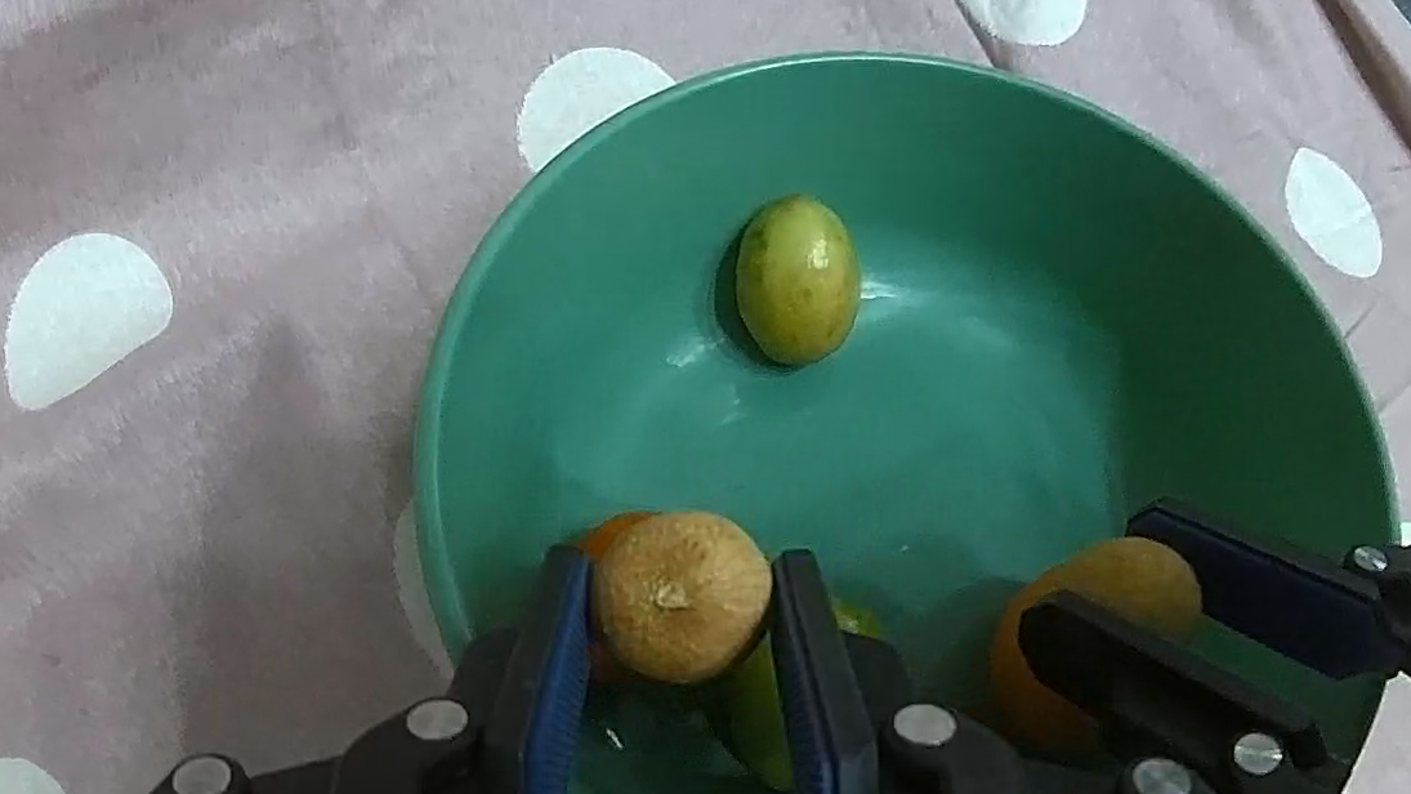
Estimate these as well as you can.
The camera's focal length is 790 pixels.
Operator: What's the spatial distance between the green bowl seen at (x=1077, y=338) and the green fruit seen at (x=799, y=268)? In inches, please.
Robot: 3.7 inches
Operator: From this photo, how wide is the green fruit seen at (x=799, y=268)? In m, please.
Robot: 0.033 meters
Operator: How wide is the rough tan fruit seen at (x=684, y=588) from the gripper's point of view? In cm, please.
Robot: 2.4 centimeters
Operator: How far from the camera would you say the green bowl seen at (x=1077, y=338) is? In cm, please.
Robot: 22.0 centimeters
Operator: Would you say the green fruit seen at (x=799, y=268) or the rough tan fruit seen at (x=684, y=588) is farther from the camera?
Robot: the green fruit
